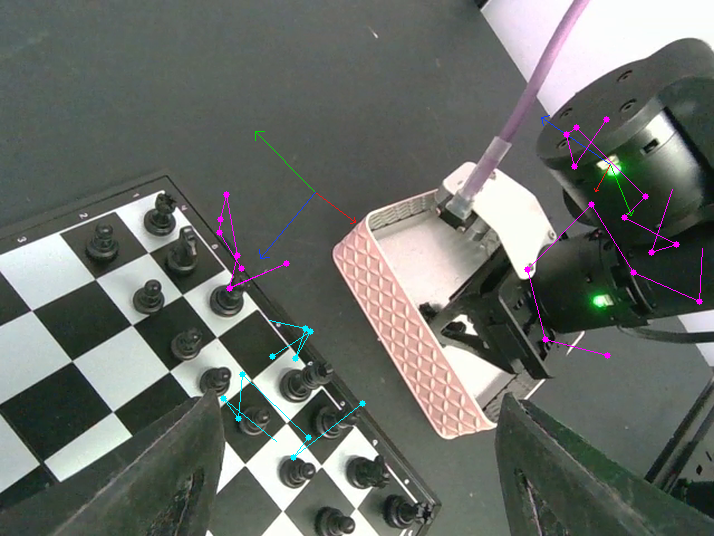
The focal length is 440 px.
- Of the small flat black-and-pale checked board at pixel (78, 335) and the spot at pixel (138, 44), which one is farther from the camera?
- the spot at pixel (138, 44)
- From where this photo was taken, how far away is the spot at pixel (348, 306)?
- 32.8 cm
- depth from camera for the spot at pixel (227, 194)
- 31.5 cm
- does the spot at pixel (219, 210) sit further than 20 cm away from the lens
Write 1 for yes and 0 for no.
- 1
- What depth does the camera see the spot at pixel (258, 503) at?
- 22.3 cm
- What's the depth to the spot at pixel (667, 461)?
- 44.8 cm
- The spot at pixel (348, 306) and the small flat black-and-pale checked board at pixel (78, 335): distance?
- 17.3 cm
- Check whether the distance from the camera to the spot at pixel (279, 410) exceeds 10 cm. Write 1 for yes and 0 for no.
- 1
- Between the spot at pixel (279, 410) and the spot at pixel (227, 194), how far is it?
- 15.7 cm
